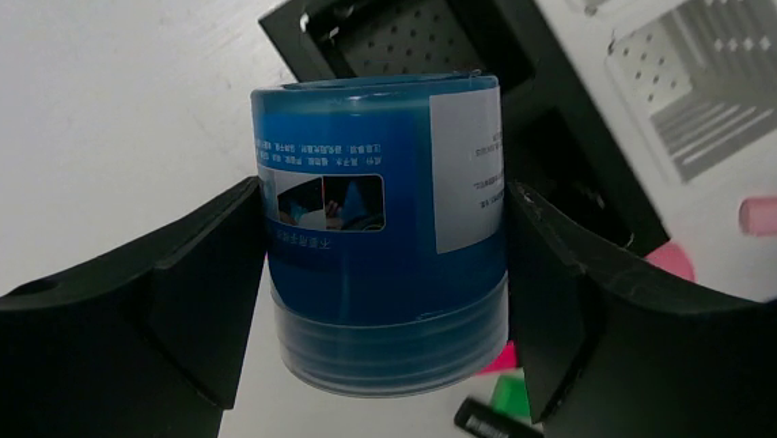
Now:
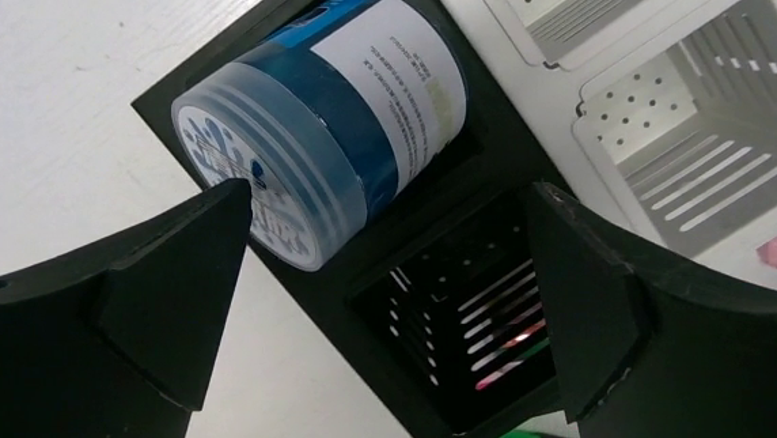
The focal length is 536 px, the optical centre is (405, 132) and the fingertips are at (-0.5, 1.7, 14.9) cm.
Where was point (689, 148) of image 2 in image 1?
[687, 112]
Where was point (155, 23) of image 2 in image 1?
out of view
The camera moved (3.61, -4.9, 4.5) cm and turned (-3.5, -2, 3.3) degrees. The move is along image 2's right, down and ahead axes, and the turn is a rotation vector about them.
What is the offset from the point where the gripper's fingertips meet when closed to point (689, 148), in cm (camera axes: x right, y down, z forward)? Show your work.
Match in image 1: (687, 112)
Lens distortion: small
With the camera's turn undone = (687, 112) rotated by (3.5, 2, -3.3) degrees = (710, 61)
Parallax in y = 61 - 148 = -87 px
Pixels from centre = 61 - 132 = -71 px
Depth = (focal length * move down - pixels from centre * move ahead) / parallax = (536 * (-4.9) - (-71) * 4.5) / (-87) = (-2626.4 - (-319.5)) / (-87) = -2306.9 / (-87) = 26.5 cm
Right of the camera ~ 14.2 cm
Down from the camera ~ 0.8 cm
Offset = (right, down, depth) - fingertips = (14.2, 0.8, 26.5) - (-0.5, 1.7, 14.9) = (14.7, -0.9, 11.6) cm
If I closed now, would that point be between the fingertips? no
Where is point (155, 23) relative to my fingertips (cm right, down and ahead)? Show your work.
Match in image 1: out of view, so can't triangulate
Depth by eye ~ 30.4 cm
Right of the camera = (x - centre x) * depth / focal length = (155 - 405) * 30.4 / 536 = -14.2 cm
Down from the camera = (y - centre y) * depth / focal length = (23 - 132) * 30.4 / 536 = -6.2 cm
Offset = (right, down, depth) - fingertips = (-14.2, -6.2, 30.4) - (-0.5, 1.7, 14.9) = (-13.7, -7.9, 15.5) cm
If I closed now, would that point be between the fingertips? no
